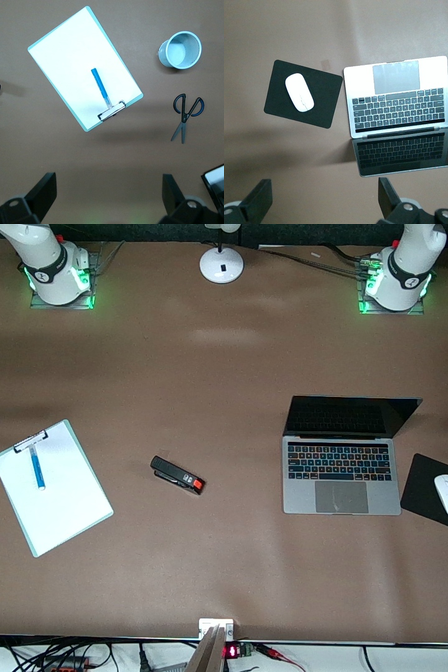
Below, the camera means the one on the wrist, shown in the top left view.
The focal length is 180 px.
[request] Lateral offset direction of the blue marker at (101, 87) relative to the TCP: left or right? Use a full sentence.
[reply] In this image, the blue marker at (101, 87) sits on the gripper's left.
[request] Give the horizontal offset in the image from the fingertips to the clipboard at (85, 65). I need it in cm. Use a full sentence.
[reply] The lateral offset of the clipboard at (85, 65) from the gripper fingertips is 9.9 cm to the left.
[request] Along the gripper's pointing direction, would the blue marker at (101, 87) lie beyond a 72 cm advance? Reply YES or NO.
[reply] NO
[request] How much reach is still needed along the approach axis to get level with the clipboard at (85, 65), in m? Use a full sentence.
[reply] Depth-wise, along the approach, the clipboard at (85, 65) lies in front of the fingers by 0.402 m.
